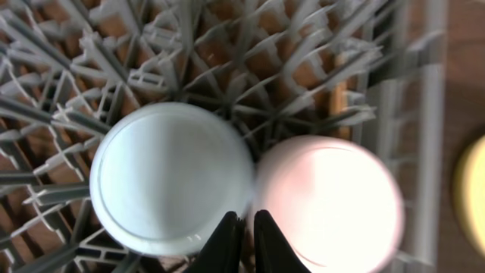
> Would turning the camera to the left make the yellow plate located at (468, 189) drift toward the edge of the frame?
Yes
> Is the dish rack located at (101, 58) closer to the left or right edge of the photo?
Left
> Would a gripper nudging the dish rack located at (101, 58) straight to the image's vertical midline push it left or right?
Right
